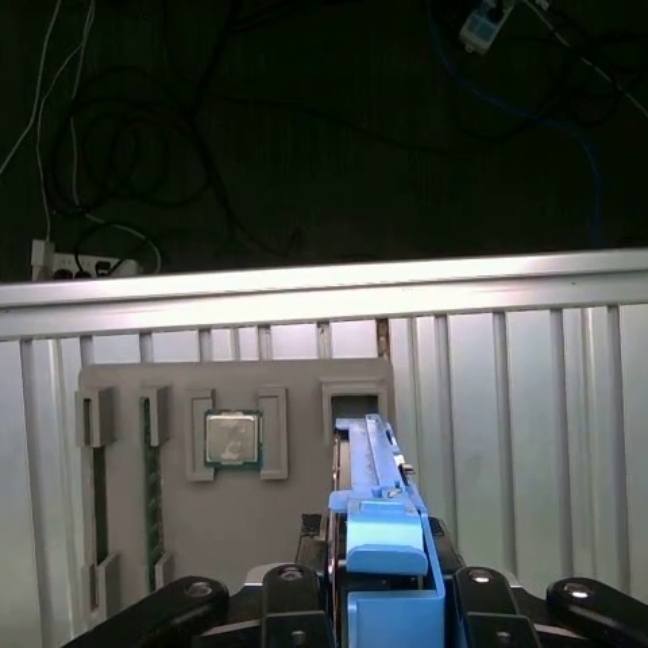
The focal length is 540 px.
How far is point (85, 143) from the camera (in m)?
1.16
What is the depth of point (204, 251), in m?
1.18
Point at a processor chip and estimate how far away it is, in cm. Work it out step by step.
Position in the image: (232, 438)
Opposite edges: (205, 438), (259, 438)
Size in pixels = 259 - 205 = 54 px
Physical size ≈ 3.4 cm
Distance = focal length × physical size / size in pixels = 540 × 3.4 / 54 = 34.0 cm
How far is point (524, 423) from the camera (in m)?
0.36
